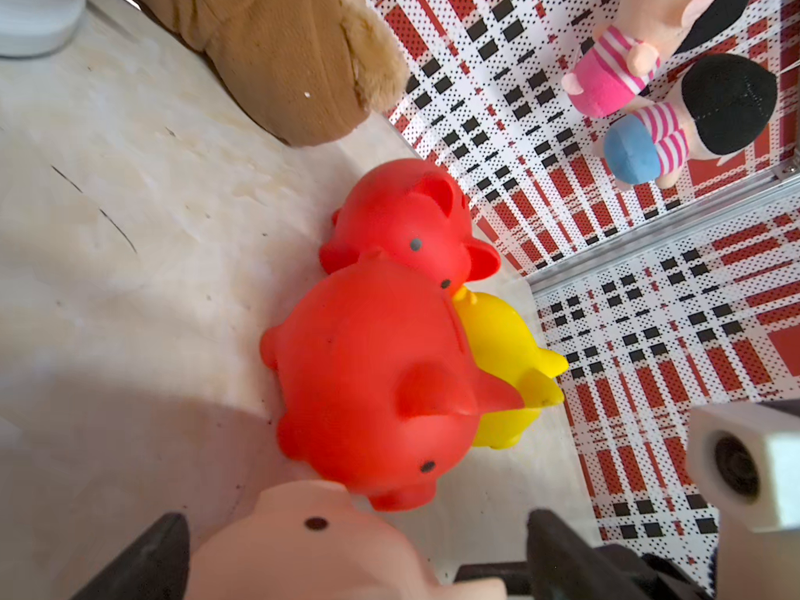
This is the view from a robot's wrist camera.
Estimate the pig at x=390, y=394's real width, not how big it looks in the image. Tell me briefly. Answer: About 4.1 in.
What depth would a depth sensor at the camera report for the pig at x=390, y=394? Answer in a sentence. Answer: It's about 6.7 in away.
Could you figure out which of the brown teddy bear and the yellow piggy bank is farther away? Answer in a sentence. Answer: The yellow piggy bank is more distant.
